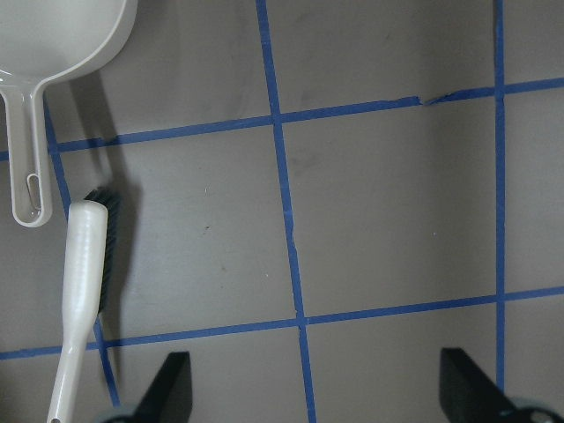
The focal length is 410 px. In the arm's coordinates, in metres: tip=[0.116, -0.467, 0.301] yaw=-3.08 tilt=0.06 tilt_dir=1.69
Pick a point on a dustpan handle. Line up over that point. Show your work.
Dustpan handle: pixel (32, 207)
Going straight down, the gripper lands at: (295, 221)
Gap right in the picture ≈ -0.241 m
Gap up in the picture ≈ 0.034 m
Picture right, in the arm's axes = (cos(yaw), sin(yaw)) = (cos(-3.08), sin(-3.08)) = (-0.998, -0.062)
Picture up, in the arm's axes = (-sin(yaw), cos(yaw)) = (0.062, -0.998)
Move = gap right × picture right + gap up × picture up = -0.241 × (-0.998, -0.062) + 0.034 × (0.062, -0.998) = (0.243, -0.019) m
Target = tip + move = (0.116, -0.467) + (0.243, -0.019) = (0.359, -0.486) m
Length of the move = √(0.243² + (-0.019)²) = 0.244 m
Lined up before moving (within 0.02 m)? 0.244 ≥ 0.02, so no
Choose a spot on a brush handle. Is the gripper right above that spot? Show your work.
Brush handle: pixel (85, 251)
Going straight down, the gripper lands at: (295, 221)
Gap right in the picture ≈ -0.211 m
Gap up in the picture ≈ -0.016 m
Picture right, in the arm's axes = (cos(yaw), sin(yaw)) = (cos(-3.08), sin(-3.08)) = (-0.998, -0.062)
Picture up, in the arm's axes = (-sin(yaw), cos(yaw)) = (0.062, -0.998)
Move = gap right × picture right + gap up × picture up = -0.211 × (-0.998, -0.062) + (-0.016) × (0.062, -0.998) = (0.210, 0.029) m
Target = tip + move = (0.116, -0.467) + (0.210, 0.029) = (0.326, -0.438) m
Length of the move = √(0.210² + 0.029²) = 0.212 m
Lined up (within 0.02 m)? 0.212 ≥ 0.02, so no
